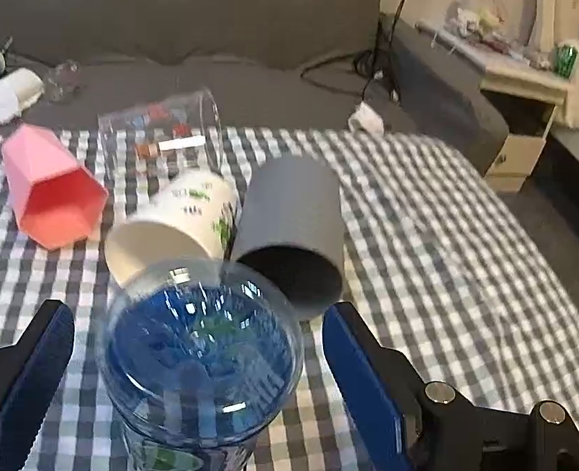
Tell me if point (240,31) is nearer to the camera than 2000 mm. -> yes
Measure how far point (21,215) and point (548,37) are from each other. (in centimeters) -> Roughly 174 cm in a straight line.
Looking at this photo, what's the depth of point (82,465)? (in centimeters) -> About 18 cm from the camera.
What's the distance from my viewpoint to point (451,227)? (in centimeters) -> Roughly 38 cm from the viewpoint.
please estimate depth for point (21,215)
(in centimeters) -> Estimated at 24 cm.
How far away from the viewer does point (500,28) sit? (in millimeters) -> Approximately 1271 mm.
